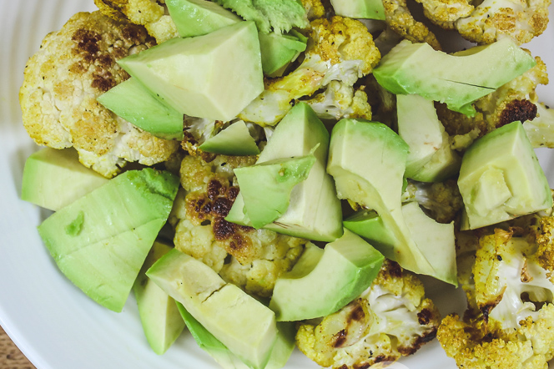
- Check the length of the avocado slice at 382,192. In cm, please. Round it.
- Looks like 5 cm.
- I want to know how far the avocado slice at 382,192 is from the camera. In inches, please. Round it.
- Close to 9 in.
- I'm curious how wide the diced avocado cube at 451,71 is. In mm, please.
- The diced avocado cube at 451,71: about 16 mm.
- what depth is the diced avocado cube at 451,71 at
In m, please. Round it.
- 0.23 m.
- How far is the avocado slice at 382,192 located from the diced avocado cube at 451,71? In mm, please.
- It's about 39 mm.
